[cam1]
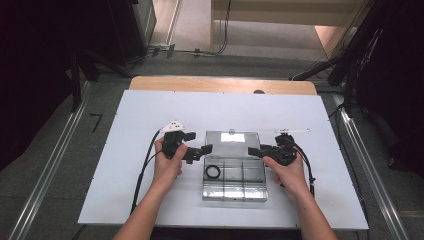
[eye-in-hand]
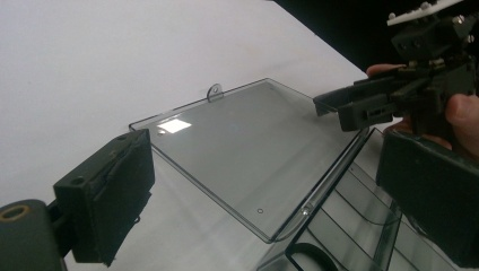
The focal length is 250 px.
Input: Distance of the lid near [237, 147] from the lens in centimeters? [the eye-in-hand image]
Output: roughly 20.9 cm
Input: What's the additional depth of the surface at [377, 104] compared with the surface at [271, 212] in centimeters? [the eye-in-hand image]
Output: roughly 5.6 cm
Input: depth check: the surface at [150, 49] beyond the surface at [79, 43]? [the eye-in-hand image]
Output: yes
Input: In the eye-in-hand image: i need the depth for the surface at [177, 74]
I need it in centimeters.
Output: roughly 23.8 cm
